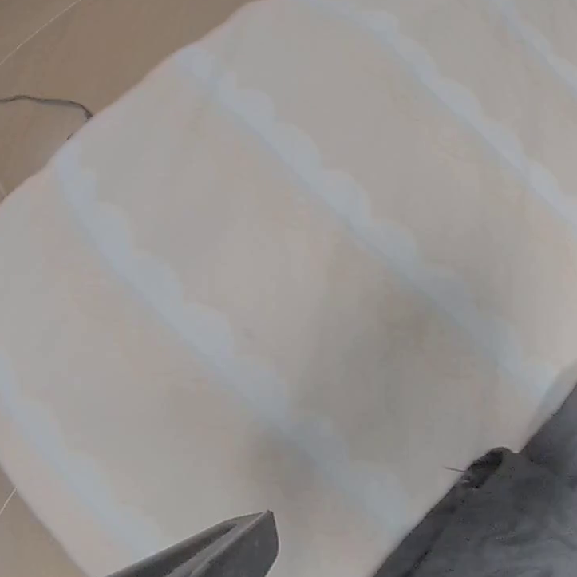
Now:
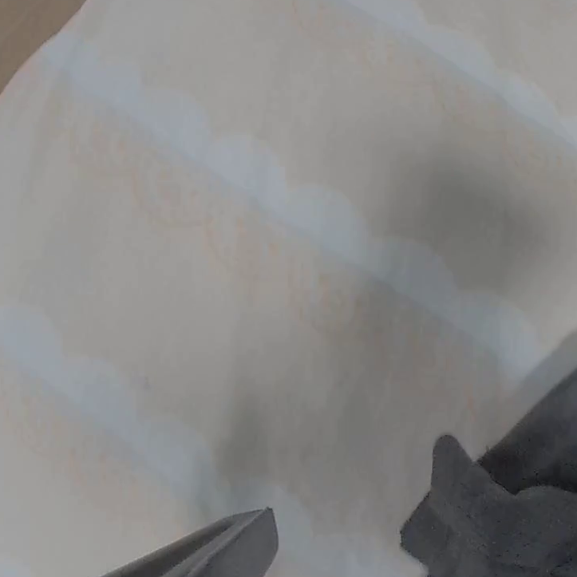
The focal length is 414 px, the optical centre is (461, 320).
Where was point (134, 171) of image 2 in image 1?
[259, 181]
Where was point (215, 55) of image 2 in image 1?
[327, 107]
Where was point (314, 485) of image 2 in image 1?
[357, 425]
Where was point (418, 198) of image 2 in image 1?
[459, 242]
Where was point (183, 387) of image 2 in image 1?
[275, 341]
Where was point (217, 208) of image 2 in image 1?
[319, 222]
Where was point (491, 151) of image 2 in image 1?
[512, 217]
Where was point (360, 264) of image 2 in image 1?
[413, 280]
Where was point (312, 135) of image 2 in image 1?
[392, 184]
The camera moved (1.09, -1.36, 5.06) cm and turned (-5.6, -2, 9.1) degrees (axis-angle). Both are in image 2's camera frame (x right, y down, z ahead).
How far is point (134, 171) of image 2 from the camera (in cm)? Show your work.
In image 1: (259, 181)
Lens distortion: too large to triangulate
Depth by eye: about 9.7 cm
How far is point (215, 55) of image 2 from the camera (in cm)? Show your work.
In image 1: (327, 107)
Lens distortion: too large to triangulate
Depth by eye: about 10.6 cm
